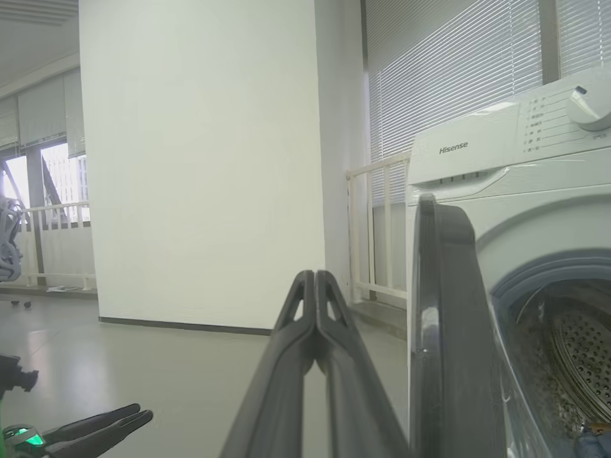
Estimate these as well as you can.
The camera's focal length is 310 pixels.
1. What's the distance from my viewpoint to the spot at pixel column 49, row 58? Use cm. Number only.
264.5
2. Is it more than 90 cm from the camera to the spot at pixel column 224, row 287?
yep
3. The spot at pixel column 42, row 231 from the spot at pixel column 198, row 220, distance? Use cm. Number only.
219.8
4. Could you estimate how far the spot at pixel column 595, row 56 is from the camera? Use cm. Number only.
106.5
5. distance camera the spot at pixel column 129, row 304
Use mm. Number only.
2255
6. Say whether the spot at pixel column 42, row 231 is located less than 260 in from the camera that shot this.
yep
